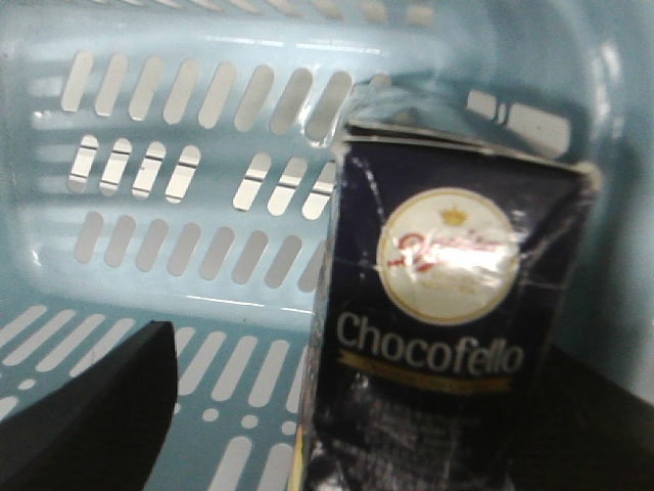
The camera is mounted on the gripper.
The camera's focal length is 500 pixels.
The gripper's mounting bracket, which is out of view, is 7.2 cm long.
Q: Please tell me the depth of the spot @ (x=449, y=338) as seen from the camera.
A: 80 millimeters.
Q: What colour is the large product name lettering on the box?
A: White or silvery grey
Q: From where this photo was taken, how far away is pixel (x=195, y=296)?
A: 269 millimeters.
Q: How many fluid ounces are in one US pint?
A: 16 fluid ounces
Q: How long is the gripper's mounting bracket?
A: 7.2 cm
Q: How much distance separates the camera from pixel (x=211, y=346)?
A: 251 millimeters.
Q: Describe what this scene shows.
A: A dark box with a round pale emblem stands in a light blue plastic basket with rows of slots. Dark, blurry gripper fingers come in from the lower left and lower right.
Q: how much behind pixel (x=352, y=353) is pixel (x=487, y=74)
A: 112 millimeters.
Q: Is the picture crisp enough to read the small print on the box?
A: No, the image is soft and grainy, so the small print can't be read.
